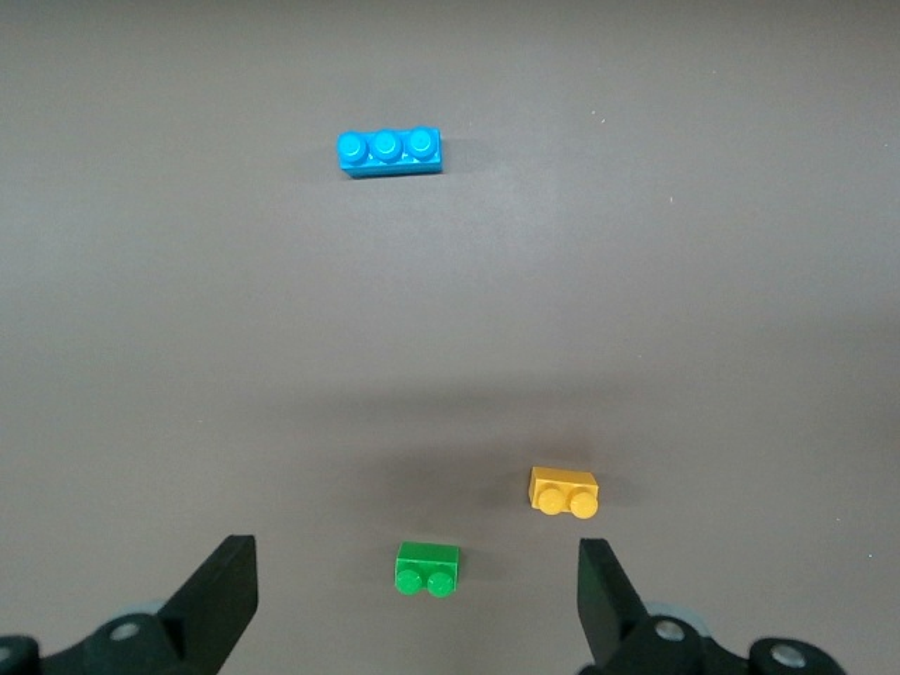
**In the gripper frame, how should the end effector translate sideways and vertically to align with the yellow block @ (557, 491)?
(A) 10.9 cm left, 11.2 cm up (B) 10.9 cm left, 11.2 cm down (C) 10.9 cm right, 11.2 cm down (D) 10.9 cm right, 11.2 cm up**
C

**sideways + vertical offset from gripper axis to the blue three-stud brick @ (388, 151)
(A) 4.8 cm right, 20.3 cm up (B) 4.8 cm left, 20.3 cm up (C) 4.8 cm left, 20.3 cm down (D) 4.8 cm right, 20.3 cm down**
B

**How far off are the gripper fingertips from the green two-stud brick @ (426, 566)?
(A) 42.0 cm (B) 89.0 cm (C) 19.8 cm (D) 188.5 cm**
A

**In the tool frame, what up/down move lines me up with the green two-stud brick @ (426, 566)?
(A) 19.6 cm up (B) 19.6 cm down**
B

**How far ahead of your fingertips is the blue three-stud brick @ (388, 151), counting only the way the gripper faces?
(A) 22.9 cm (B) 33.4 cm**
B

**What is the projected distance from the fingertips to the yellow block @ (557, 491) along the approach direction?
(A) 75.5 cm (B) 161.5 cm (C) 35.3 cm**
C

